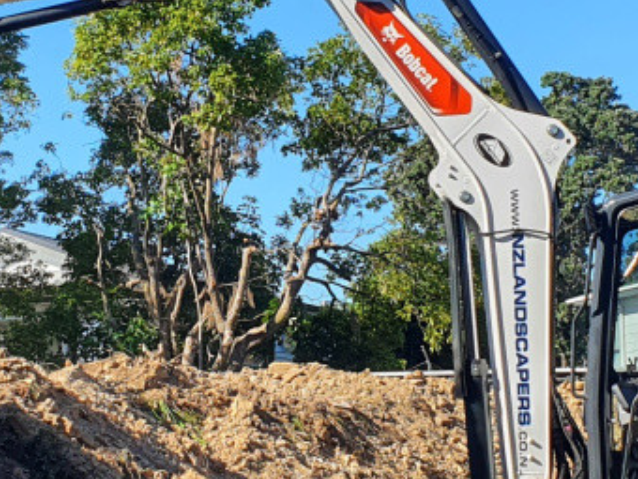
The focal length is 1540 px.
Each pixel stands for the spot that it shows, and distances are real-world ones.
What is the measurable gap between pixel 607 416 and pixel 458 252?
90cm

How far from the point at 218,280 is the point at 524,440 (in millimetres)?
15965

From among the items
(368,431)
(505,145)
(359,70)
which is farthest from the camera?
(359,70)

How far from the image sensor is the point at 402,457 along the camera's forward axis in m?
15.3

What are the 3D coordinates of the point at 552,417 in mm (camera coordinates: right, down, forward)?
(944, 722, 6235)

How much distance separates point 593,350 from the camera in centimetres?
618

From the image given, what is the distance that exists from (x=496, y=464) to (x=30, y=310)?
16884 mm

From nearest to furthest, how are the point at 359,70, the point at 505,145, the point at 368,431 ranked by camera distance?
1. the point at 505,145
2. the point at 368,431
3. the point at 359,70

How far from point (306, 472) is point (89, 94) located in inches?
376

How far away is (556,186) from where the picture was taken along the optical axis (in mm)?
6330

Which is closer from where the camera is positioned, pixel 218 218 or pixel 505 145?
pixel 505 145

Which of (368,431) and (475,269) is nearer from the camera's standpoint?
(475,269)

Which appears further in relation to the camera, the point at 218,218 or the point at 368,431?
the point at 218,218

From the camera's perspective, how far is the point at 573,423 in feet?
21.0

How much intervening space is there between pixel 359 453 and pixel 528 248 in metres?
8.63

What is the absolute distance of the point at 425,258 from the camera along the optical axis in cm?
2084

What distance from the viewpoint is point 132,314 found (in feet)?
75.3

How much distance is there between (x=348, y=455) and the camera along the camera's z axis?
46.7 ft

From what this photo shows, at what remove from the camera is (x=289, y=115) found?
67.4 ft

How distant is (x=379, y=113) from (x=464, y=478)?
6480 millimetres

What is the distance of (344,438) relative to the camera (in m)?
14.6

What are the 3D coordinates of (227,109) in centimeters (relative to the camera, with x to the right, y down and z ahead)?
(-117, -166, 1971)

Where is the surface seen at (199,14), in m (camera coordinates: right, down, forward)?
(-1.52, -2.87, 19.56)
